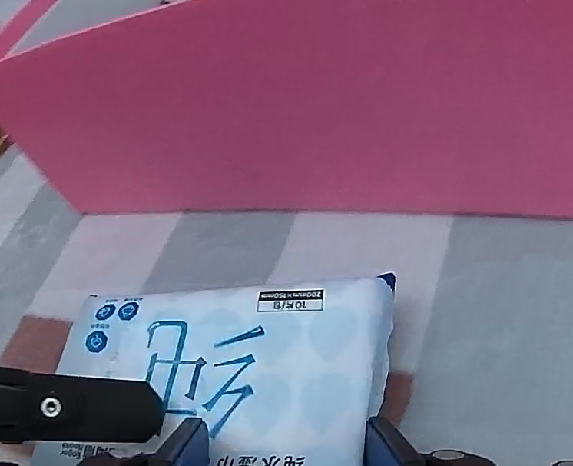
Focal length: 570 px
Looking at this photo, is the spot at 548,401 or the spot at 105,39 farther from where the picture was taken?
A. the spot at 105,39
B. the spot at 548,401
A
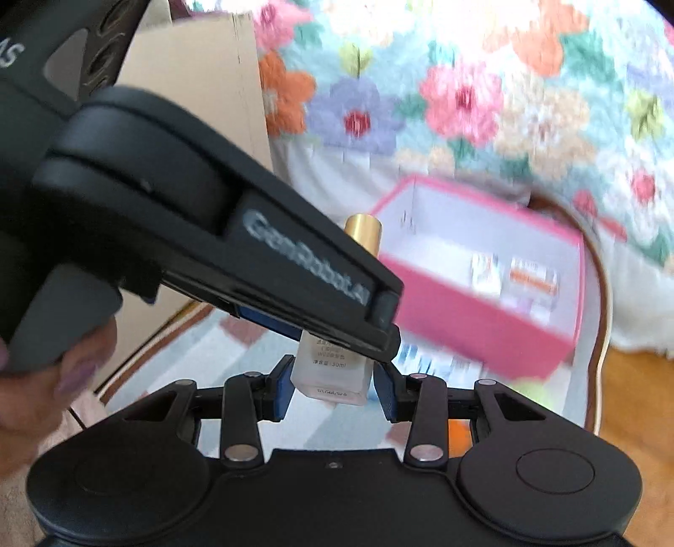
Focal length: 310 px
Looking at this photo, is the spot at 418,77 or the spot at 300,399 farther from where the picture was taken?
A. the spot at 418,77
B. the spot at 300,399
A
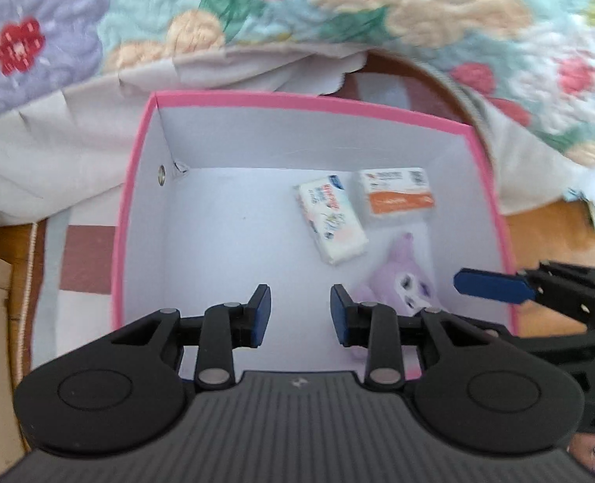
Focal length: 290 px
Looking at this photo, is the spot at 393,77 or the spot at 167,88 farther from where the picture was taken?
A. the spot at 167,88
B. the spot at 393,77
B
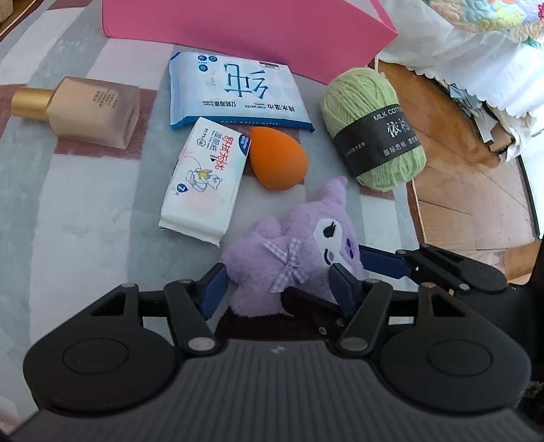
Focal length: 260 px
Looking at this photo, is the spot at 114,273 or the spot at 303,205 farther from where the picture was taken?
A. the spot at 303,205
B. the spot at 114,273
A
